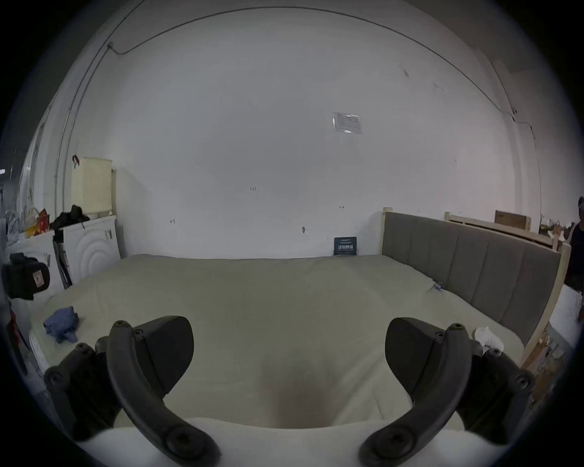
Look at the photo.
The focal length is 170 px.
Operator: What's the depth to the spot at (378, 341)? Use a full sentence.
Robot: In this image, the depth of the spot at (378, 341) is roughly 0.379 metres.
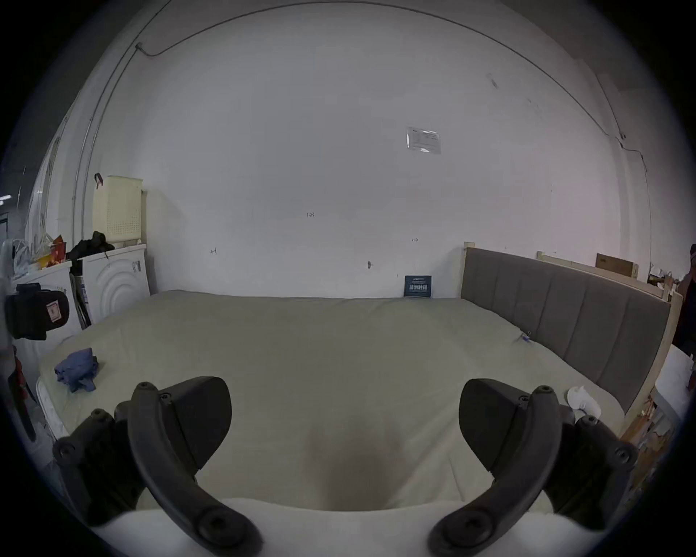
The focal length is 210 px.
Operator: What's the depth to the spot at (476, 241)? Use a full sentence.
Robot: In this image, the depth of the spot at (476, 241) is roughly 1.177 metres.
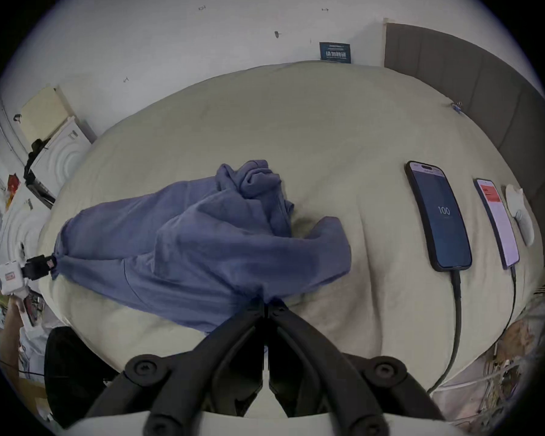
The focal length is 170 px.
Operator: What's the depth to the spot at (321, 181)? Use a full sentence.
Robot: In this image, the depth of the spot at (321, 181) is roughly 0.185 metres.
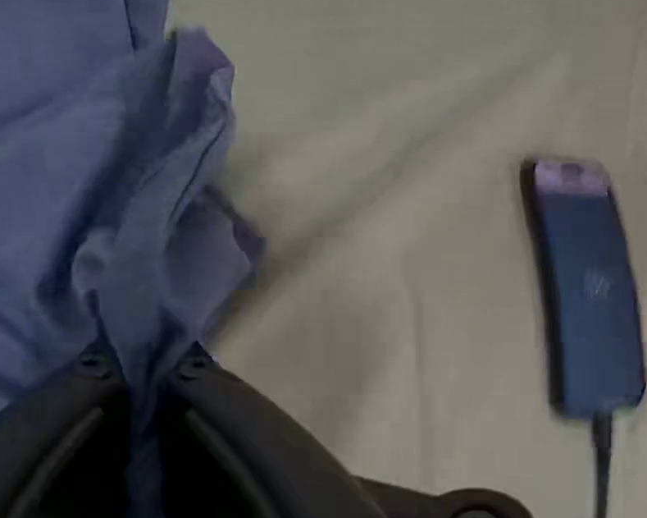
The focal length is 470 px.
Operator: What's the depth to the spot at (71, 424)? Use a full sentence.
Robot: In this image, the depth of the spot at (71, 424) is roughly 0.070 metres.
